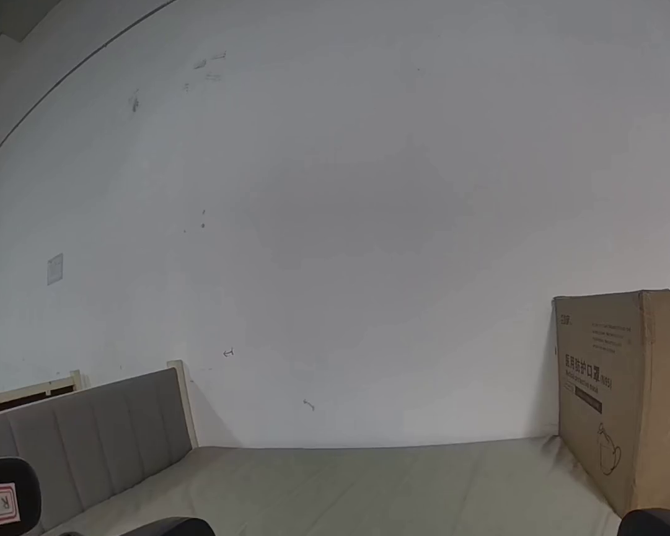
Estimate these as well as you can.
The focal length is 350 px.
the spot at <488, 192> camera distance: 1.2 meters
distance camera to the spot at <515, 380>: 1.1 meters
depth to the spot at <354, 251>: 1.3 meters
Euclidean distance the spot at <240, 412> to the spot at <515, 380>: 1.1 meters
